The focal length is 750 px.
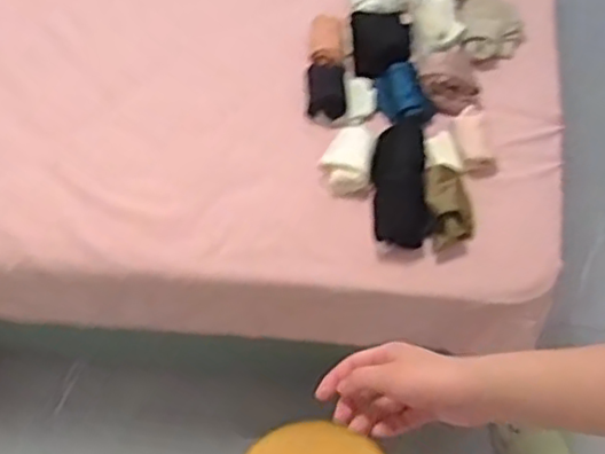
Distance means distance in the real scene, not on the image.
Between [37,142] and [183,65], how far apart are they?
0.711 ft

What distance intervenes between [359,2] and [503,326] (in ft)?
1.551

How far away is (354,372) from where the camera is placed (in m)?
0.593

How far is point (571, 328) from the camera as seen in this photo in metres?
1.446

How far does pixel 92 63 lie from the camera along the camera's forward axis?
1051 millimetres

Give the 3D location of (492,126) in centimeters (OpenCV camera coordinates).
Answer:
(24.3, -12.8, 93.1)

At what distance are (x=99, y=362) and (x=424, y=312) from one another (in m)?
0.750

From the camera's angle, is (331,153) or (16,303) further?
(16,303)

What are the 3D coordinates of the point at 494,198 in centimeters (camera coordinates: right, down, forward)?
(24.1, -3.6, 92.1)

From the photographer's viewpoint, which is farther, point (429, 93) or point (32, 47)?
point (32, 47)

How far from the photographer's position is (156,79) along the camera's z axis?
3.372 feet

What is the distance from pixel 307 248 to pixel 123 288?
0.242 metres

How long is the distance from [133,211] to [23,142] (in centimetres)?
18.7

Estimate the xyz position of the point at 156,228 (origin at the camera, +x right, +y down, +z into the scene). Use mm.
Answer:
(-177, 0, 936)

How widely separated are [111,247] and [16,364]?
0.603 metres

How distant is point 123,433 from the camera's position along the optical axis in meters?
1.452

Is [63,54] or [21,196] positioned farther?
[63,54]

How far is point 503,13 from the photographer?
1.021m

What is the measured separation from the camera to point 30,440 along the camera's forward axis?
140.4 centimetres

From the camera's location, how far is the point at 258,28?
1038 mm

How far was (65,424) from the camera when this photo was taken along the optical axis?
142.8 centimetres
